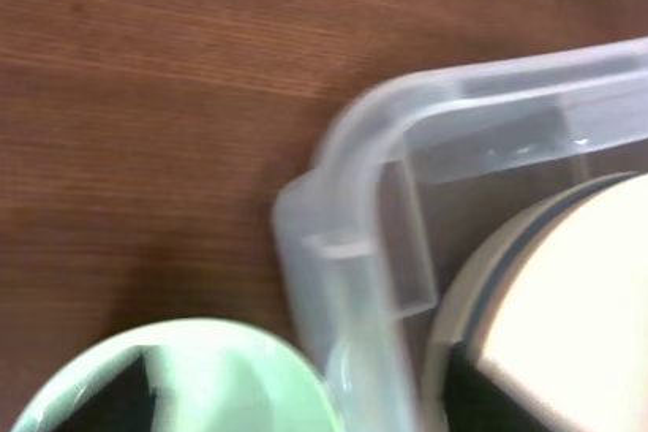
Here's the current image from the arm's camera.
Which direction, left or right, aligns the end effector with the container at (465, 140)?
right
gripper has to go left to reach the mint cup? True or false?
true
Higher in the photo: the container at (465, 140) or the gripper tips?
the container at (465, 140)
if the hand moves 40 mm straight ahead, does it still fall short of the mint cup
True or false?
true
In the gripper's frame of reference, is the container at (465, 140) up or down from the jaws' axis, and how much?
21 mm down
